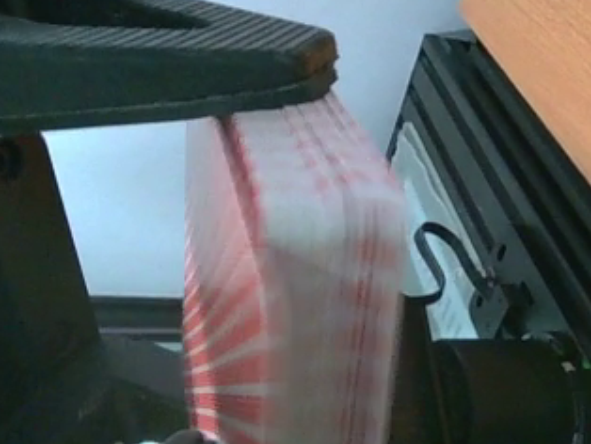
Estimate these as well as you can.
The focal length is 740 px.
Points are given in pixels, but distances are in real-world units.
Pixel (153, 166) lies at a distance from pixel (582, 277) of about 35.6 centimeters.
With pixel (433, 435) set to zero depth, pixel (153, 166) sits at 30.4 centimeters.
Pixel (119, 371) is at a depth of 15.6 centimeters.
In the comparison between pixel (546, 160) and pixel (315, 324), the closer to the camera is pixel (315, 324).
The vector from pixel (546, 160) to pixel (315, 324) has a length of 34.5 centimeters.
In this photo, of pixel (582, 277) and pixel (347, 209), the one closer to the camera is pixel (347, 209).
